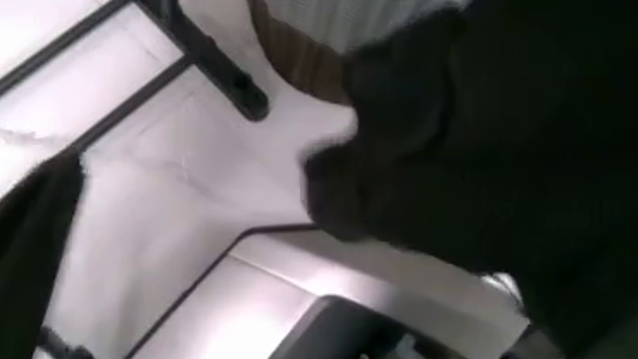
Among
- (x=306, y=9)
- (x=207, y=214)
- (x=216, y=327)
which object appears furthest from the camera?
(x=207, y=214)

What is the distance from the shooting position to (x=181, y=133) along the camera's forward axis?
31.44 inches

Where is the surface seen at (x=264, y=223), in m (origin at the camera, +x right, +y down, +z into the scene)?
(-0.076, 0.062, 0.785)

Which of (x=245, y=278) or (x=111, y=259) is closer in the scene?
(x=245, y=278)

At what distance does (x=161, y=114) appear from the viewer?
800 mm

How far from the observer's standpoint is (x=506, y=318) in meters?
0.54

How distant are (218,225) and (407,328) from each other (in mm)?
339

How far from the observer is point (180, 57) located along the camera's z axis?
834 mm

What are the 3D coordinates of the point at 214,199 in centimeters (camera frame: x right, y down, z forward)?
(-14.7, 2.8, 78.2)

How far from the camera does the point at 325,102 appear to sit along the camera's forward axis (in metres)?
0.86

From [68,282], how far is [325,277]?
385mm

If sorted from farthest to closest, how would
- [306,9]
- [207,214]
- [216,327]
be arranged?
[207,214] → [306,9] → [216,327]

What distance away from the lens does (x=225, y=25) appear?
0.86 m

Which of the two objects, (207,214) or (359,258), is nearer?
(359,258)

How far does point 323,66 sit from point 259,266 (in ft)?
1.12

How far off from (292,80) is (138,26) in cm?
25.1

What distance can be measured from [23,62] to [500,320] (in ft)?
2.31

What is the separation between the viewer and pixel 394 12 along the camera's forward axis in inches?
23.69

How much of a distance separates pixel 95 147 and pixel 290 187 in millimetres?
283

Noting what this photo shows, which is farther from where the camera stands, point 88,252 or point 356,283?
point 88,252

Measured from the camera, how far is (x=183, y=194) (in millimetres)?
774

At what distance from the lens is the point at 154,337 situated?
0.47m

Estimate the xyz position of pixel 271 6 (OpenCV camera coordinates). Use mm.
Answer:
(-58, -211, 683)
